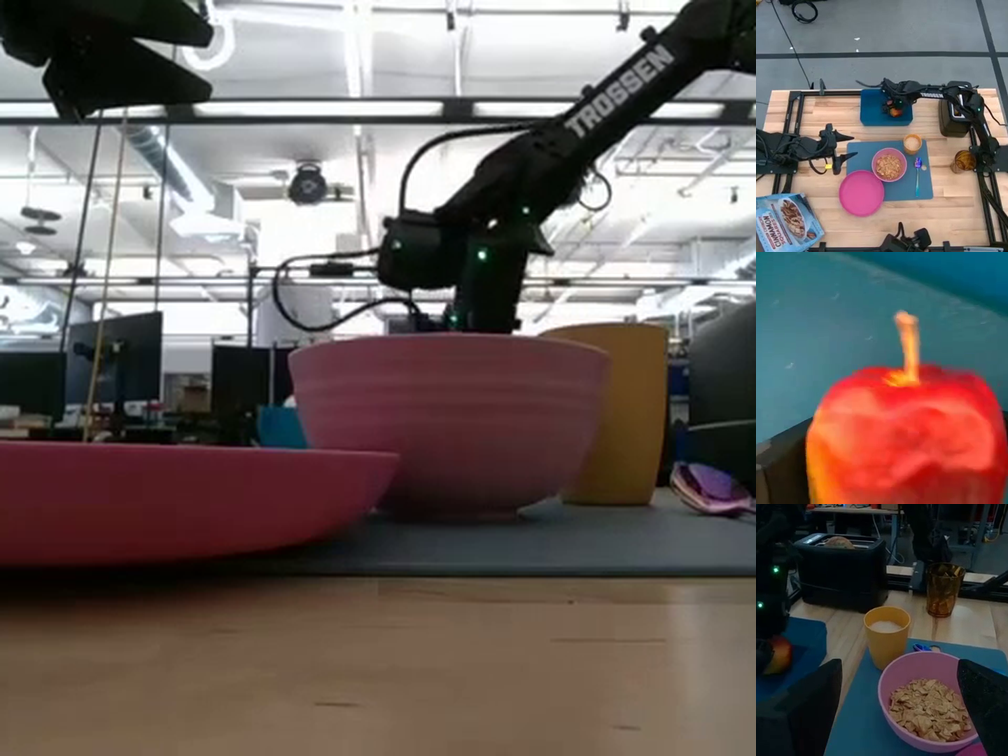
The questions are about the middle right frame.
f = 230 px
Input: What distance is the apple located at (907, 437) from the robot's fingertips?
Output: 4.4 centimetres
